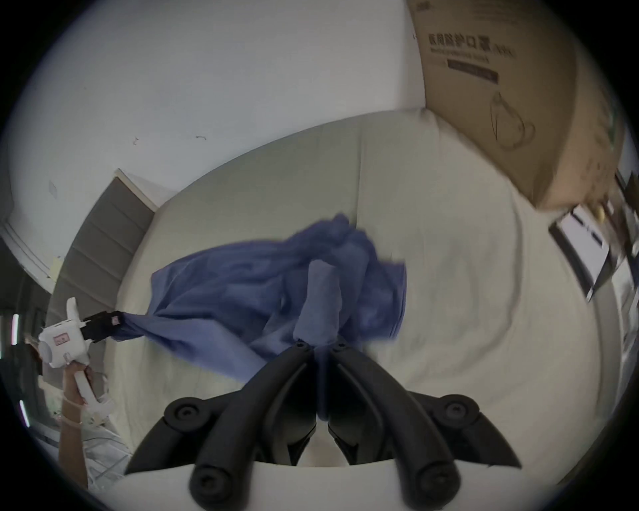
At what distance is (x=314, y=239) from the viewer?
0.274 m

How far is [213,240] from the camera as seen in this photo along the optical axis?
1.315 ft

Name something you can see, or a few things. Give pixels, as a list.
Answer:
- shirt [321,304]

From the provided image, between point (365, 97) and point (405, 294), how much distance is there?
2.330 feet

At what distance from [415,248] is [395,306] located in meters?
0.087

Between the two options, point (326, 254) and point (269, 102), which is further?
point (269, 102)

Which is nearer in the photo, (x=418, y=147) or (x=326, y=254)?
(x=326, y=254)

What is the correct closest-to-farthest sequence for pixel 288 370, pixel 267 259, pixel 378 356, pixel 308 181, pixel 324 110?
pixel 288 370, pixel 378 356, pixel 267 259, pixel 308 181, pixel 324 110

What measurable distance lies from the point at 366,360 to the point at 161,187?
1.210 metres

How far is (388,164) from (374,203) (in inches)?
4.65

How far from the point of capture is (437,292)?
0.639ft

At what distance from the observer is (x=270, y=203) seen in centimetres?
39.2

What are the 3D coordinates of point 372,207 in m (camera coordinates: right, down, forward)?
(0.086, -0.078, 0.294)

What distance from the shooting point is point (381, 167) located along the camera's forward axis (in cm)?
34.2

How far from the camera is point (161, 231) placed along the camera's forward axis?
60.7cm

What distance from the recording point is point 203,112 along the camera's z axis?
0.514m

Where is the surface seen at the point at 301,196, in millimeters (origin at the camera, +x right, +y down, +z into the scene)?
(-35, -118, 366)

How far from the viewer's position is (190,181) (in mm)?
774
